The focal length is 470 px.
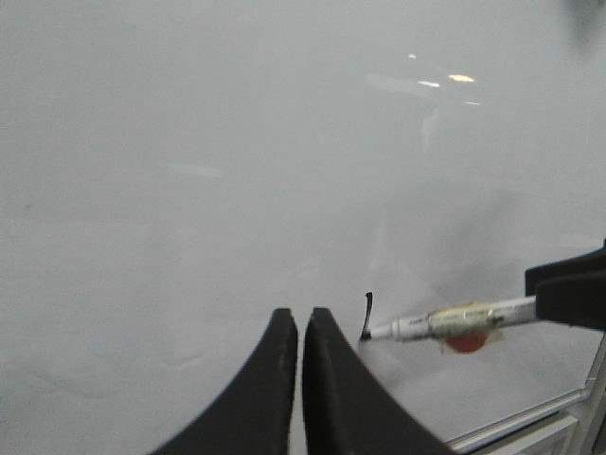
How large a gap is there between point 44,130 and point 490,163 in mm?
265

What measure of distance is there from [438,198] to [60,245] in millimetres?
214

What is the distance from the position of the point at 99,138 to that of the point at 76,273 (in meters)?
0.05

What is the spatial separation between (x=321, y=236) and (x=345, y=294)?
0.147ft

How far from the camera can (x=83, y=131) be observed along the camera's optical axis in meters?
0.17

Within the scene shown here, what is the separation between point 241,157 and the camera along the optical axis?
21.1 centimetres

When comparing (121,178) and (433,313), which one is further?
(433,313)

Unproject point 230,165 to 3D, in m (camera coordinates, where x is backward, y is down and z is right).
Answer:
(-0.209, -0.019, -0.033)

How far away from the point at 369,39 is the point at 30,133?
0.16 meters

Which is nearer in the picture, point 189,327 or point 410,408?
point 189,327

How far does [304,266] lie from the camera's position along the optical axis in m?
0.25

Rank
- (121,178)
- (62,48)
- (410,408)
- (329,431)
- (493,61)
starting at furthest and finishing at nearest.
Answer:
(410,408)
(493,61)
(121,178)
(62,48)
(329,431)

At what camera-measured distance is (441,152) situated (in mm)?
286

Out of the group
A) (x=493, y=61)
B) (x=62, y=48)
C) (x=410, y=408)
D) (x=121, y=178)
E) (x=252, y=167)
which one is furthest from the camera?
(x=410, y=408)

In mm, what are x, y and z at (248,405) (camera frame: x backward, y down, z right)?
(-72, 30, -8)

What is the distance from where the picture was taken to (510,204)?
347 mm

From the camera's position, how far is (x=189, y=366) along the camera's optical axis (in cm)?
22.7

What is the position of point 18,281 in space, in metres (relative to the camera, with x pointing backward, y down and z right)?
(-0.175, 0.027, -0.106)

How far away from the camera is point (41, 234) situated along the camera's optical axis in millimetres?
175

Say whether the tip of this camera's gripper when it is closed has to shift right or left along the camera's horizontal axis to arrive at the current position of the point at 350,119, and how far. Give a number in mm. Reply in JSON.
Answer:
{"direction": "right", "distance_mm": 25}

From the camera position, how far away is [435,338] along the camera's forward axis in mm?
300

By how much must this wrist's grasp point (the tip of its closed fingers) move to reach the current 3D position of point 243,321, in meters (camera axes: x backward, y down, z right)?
(-0.122, 0.025, -0.030)

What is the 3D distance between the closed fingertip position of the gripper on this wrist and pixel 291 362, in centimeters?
2.9

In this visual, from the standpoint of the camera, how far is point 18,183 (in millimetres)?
167

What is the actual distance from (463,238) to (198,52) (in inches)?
8.67

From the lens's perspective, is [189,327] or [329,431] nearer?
[329,431]

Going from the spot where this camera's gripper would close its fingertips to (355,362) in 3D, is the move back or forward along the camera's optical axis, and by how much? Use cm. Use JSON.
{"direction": "back", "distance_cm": 2.9}
